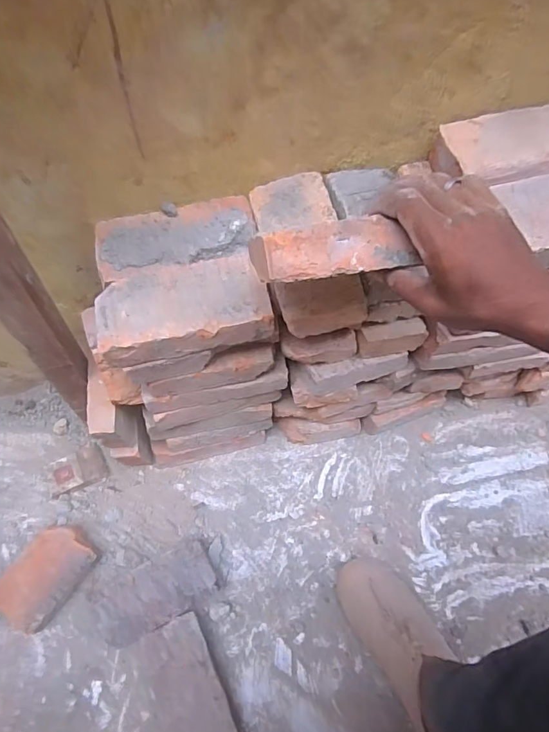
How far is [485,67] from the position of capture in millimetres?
532

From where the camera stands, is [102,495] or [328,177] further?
[102,495]

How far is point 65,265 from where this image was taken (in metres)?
0.618

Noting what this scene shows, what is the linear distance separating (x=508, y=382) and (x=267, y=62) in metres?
0.600

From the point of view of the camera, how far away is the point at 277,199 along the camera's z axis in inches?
22.37

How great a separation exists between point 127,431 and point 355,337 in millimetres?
351

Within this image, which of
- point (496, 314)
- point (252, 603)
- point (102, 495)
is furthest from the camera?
point (102, 495)

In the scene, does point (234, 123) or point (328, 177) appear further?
point (328, 177)

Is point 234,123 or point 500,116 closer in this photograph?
point 234,123

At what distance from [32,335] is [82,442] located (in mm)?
329

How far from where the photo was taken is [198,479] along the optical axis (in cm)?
76.9

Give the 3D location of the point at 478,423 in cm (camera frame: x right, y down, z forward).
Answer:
(34.6, 10.3, 83.0)

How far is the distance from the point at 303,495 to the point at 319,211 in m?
0.436

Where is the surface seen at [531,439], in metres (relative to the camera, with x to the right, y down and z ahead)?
(0.428, 0.127, 0.819)

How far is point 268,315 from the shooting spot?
1.646 feet

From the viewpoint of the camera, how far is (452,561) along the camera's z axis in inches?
29.19

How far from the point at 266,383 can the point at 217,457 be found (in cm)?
22.7

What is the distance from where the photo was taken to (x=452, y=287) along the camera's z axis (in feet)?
1.135

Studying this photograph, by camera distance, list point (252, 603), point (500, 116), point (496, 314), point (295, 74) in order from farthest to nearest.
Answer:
point (252, 603), point (500, 116), point (295, 74), point (496, 314)

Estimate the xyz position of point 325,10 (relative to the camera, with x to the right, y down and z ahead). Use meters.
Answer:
(0.044, -0.317, 0.454)

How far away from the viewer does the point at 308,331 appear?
20.80 inches

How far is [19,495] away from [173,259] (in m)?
0.509

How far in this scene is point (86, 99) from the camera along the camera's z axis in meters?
0.458
